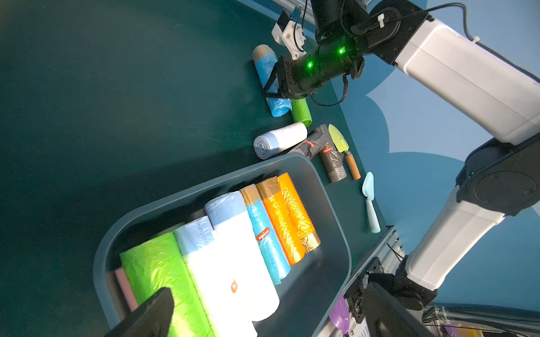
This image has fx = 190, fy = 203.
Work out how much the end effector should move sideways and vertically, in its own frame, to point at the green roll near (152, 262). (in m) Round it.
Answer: The sideways and vertical offset from the gripper's axis to the green roll near (152, 262) is 0.10 m left and 0.05 m down.
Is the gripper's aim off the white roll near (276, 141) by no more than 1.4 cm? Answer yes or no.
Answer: no
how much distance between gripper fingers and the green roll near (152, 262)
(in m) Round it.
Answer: Distance is 0.13 m.
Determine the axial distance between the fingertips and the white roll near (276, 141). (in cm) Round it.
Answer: The white roll near (276, 141) is 31 cm ahead.
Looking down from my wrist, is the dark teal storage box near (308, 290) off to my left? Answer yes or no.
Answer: no
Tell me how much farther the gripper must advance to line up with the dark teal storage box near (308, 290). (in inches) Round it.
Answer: 6 in forward.
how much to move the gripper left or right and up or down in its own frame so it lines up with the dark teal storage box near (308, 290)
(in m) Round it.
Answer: The gripper should go 0.08 m right and 0.24 m down.
